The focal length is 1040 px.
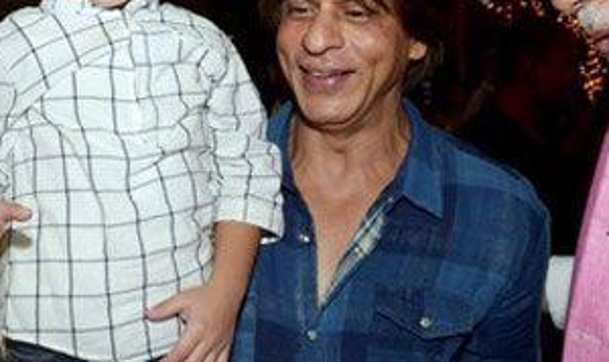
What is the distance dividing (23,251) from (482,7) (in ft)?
30.1

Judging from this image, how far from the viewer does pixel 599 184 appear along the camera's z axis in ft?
5.10

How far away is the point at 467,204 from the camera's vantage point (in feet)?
7.29

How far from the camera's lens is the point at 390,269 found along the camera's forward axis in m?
2.17

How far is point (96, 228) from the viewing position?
81.8 inches

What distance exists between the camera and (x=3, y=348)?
2.17 meters

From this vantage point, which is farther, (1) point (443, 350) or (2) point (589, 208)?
(1) point (443, 350)

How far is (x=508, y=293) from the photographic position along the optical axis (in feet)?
6.99

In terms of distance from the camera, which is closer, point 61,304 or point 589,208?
point 589,208

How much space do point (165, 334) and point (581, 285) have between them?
0.95 m

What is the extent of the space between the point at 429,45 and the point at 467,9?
8.27 m

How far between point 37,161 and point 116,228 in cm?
21

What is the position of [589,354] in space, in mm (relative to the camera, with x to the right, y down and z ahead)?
(395, 240, 1451)

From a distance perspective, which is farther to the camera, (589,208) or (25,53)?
(25,53)

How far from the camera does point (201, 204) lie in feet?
7.15

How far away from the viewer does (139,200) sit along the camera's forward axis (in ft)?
6.93

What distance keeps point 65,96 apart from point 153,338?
524mm

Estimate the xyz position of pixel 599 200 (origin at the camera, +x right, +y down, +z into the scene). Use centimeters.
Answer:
(43, 3, 152)

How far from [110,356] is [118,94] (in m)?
0.53

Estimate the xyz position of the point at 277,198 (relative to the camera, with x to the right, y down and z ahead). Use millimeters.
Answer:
(-57, 36, 2171)

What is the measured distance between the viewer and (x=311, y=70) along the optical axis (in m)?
2.22
